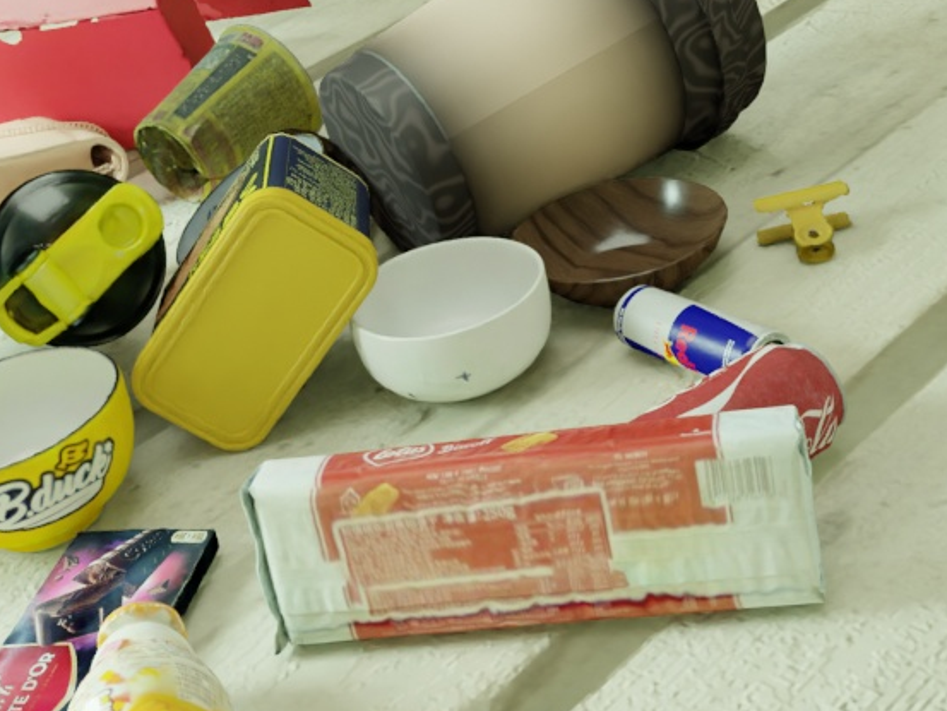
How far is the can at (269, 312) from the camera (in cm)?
81.6
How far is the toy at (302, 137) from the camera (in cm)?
103.7
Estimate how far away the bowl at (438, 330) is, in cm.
80.7
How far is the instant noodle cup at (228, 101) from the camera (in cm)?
111.4
